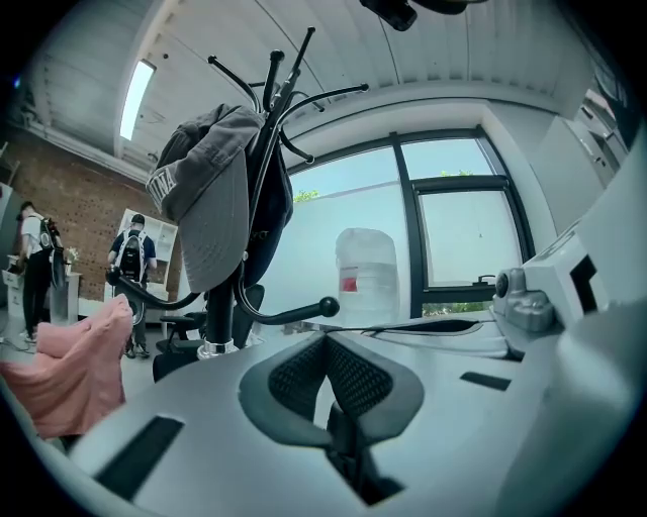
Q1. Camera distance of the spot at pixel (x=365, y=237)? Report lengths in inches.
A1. ~24.3 in

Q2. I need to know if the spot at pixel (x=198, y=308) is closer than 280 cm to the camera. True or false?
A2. true

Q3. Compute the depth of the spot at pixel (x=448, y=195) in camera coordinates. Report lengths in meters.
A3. ~0.925 m

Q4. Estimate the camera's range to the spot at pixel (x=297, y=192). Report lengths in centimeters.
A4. ~170.8 cm

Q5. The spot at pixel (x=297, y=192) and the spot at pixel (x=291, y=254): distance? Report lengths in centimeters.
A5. ~77.1 cm

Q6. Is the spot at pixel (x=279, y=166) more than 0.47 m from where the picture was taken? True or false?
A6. false

